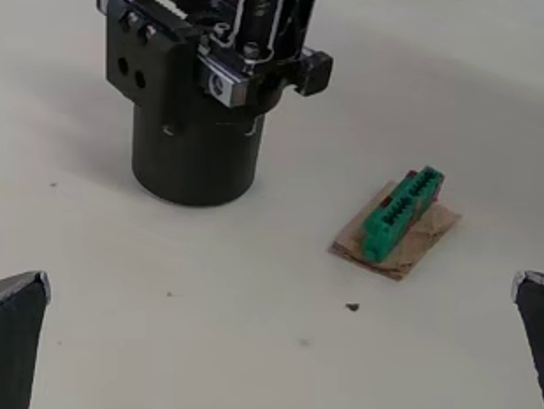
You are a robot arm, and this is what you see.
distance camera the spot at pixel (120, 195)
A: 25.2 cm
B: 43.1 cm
A
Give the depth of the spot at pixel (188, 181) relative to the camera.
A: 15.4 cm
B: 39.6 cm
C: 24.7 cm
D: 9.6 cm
C
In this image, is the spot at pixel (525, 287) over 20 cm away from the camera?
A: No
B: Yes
A
